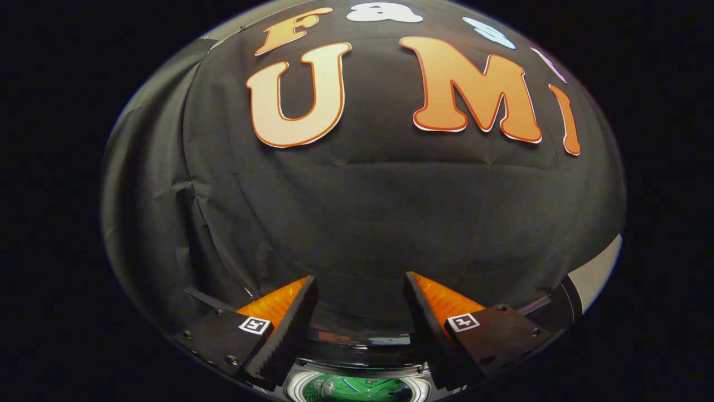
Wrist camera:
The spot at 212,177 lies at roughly 43.9 cm from the camera.
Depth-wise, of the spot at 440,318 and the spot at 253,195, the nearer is the spot at 440,318.
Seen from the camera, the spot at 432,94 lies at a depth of 31.1 cm.
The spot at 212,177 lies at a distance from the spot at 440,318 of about 68.1 cm.
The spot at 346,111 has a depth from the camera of 36.1 cm.
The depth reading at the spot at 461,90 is 29.1 cm.
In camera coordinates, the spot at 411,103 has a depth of 33.1 cm.
